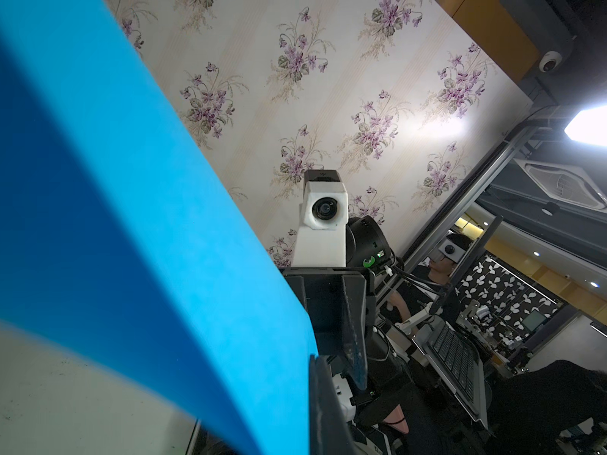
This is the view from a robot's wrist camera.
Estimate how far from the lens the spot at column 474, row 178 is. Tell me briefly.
The spot at column 474, row 178 is at a depth of 62.4 cm.
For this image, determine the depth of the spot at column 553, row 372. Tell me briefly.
The depth of the spot at column 553, row 372 is 150.5 cm.
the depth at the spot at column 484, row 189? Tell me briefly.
The spot at column 484, row 189 sits 62.3 cm from the camera.
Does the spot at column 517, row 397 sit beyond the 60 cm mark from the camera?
yes
